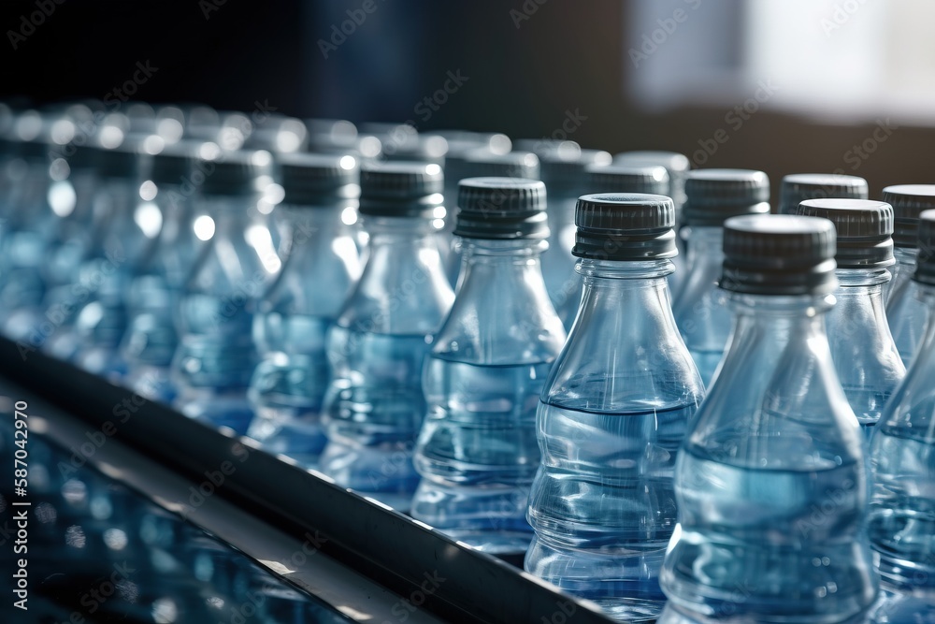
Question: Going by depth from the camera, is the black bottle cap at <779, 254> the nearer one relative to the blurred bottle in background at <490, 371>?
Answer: Yes

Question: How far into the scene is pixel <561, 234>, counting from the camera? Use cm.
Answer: 71.3 cm

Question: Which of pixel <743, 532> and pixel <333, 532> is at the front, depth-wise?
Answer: Pixel <743, 532>

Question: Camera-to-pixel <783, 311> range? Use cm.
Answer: 47.3 cm

